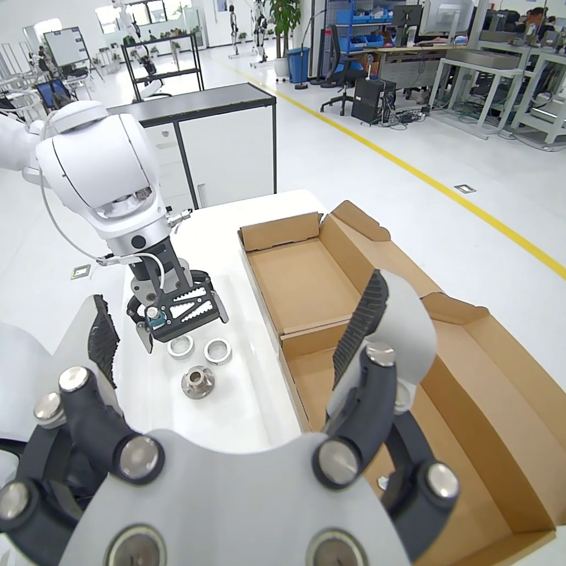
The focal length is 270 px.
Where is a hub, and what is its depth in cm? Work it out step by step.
Location: (197, 382)
Edge pixels: (183, 391), (213, 374)
Size in pixels = √((213 - 183)² + (391 - 374)²) = 34 px
Physical size ≈ 5.4 cm
Depth = focal length · physical size / size in pixels = 270 · 5.4 / 34 = 42.9 cm
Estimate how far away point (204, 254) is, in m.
0.694
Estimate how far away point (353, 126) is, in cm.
307.6
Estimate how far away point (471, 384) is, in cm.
35.7
